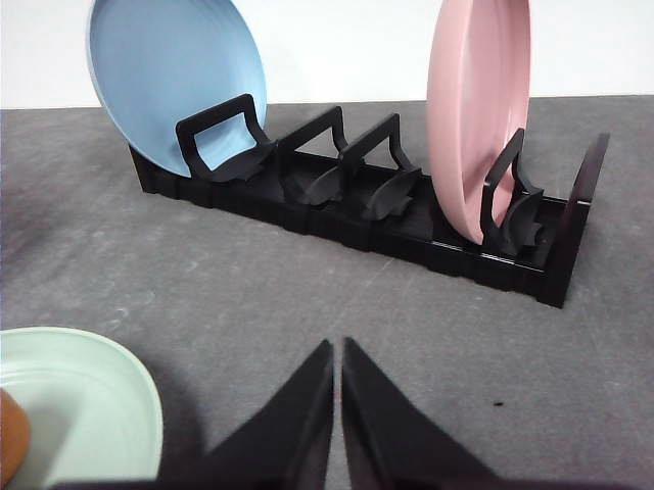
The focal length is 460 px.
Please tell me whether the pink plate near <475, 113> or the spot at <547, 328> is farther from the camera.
the pink plate near <475, 113>
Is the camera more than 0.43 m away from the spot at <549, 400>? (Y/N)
N
